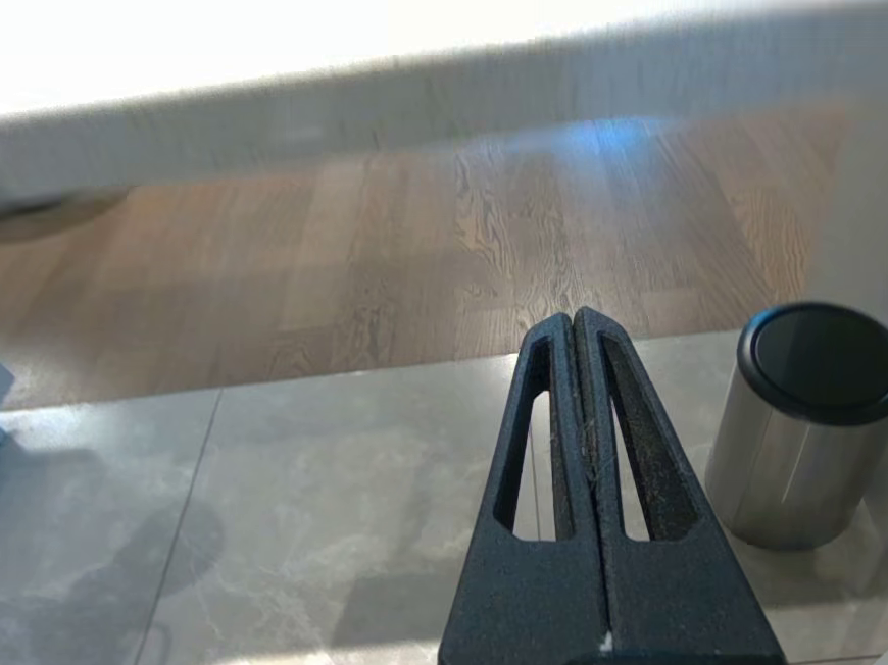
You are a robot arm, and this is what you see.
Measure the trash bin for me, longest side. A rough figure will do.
36 cm
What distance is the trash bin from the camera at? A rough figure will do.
78 cm
